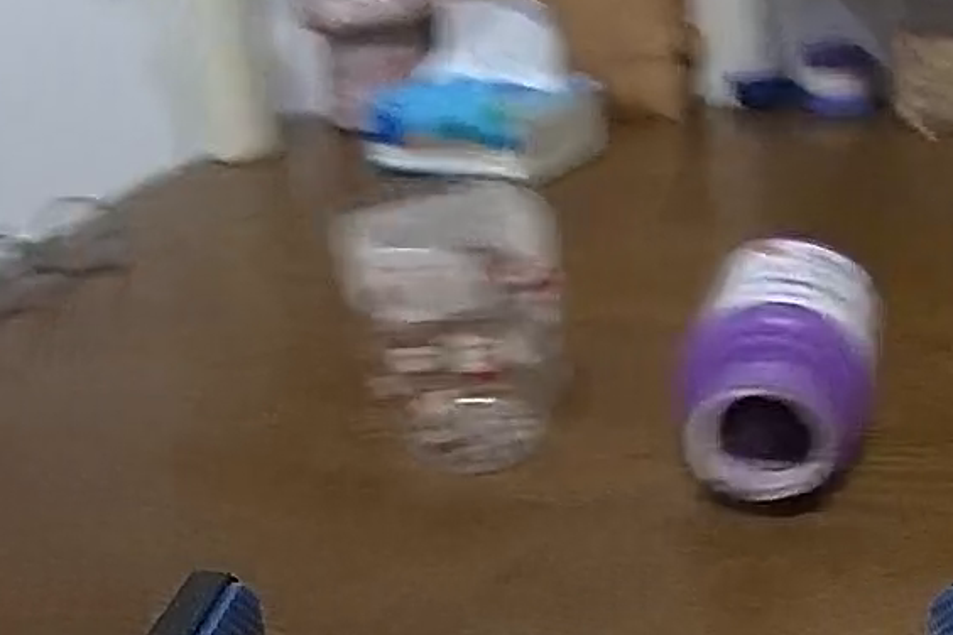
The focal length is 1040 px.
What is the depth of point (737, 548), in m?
0.32
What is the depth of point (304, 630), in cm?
29.5
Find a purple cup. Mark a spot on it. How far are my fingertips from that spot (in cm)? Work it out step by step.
Where the fingertips would meet: pixel (603, 588), depth ≈ 12.9 cm
Purple cup: pixel (781, 397), depth ≈ 31.4 cm
Forward = object depth − fingertip depth = 31.4 − 12.9 = 18.5 cm
Right of the fingertips ≈ 5.6 cm
Down from the fingertips ≈ -0.7 cm
Straight-line distance = √(forward² + right² + down²) = √(18.5² + 5.6² + (-0.7)²) = 19.3 cm
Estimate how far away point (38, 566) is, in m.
0.33
